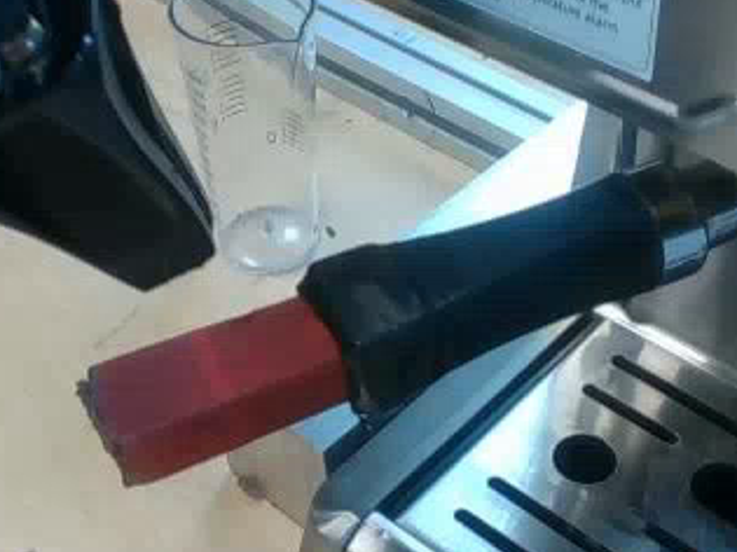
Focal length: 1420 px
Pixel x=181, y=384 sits 265 mm from the camera.
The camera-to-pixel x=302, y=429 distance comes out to 445 mm.
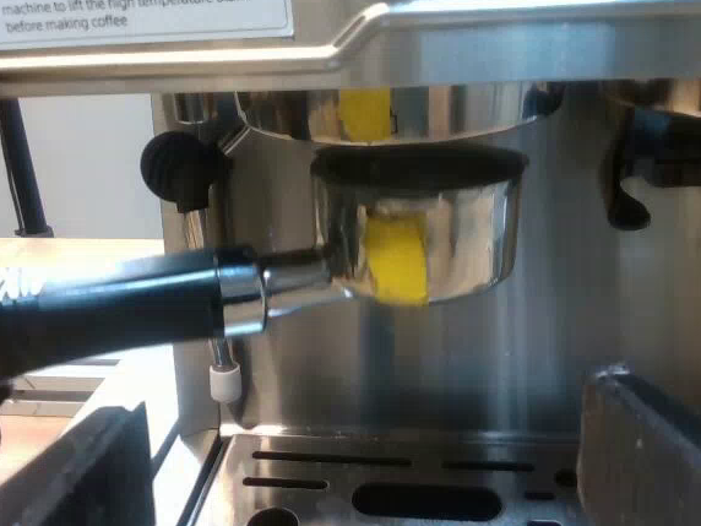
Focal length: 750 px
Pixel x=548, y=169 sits 280 mm from the camera.
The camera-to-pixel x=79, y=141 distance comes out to 866 mm.
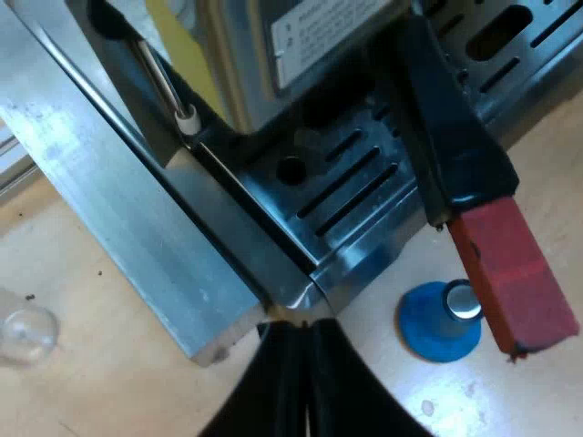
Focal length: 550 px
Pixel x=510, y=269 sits 171 mm from the camera.
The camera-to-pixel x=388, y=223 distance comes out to 327 mm.
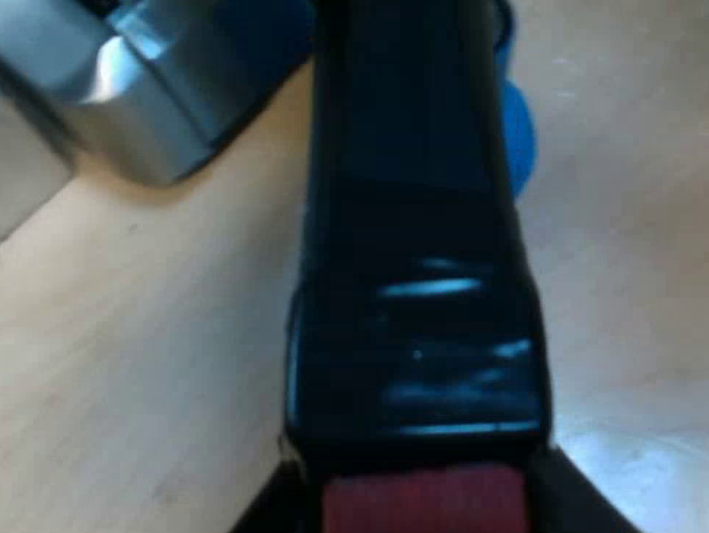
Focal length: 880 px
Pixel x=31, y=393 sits 252 mm from the camera.
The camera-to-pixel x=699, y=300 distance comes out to 249 mm.
